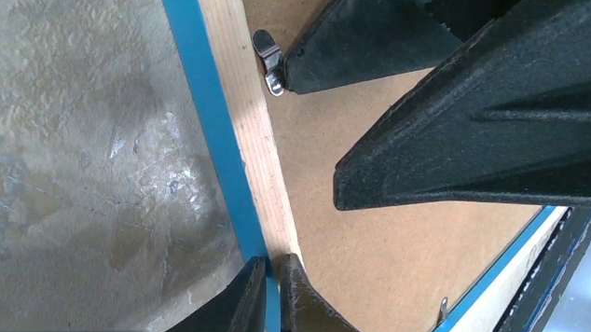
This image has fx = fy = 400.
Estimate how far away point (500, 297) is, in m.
0.371
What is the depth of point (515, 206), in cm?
32.3
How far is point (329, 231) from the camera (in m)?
0.187
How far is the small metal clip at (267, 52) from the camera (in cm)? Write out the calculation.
True size ≈ 2.3 cm
Edges: (260, 30), (282, 92)
Size in pixels = √((282 − 260)² + (92 − 30)²) = 66 px
Distance = focal length × true size / size in pixels = 400 × 2.3 / 66 = 13.9 cm
